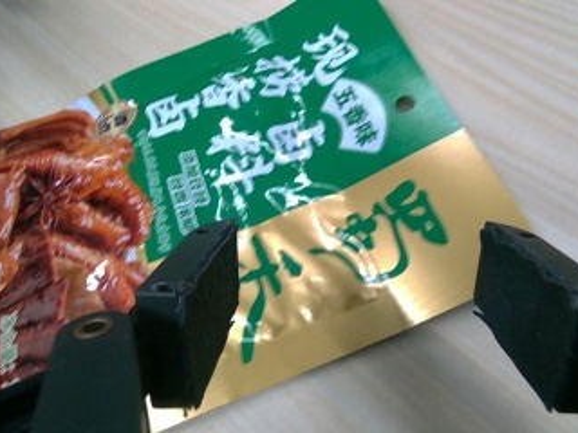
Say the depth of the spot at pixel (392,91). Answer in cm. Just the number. 16.3
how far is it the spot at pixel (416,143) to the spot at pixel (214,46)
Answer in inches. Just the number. 4.5
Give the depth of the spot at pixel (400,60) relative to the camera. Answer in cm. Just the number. 16.7
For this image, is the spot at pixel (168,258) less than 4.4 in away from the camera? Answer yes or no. Yes
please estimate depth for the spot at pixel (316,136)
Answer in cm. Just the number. 16.6
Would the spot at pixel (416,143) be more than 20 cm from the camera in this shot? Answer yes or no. No
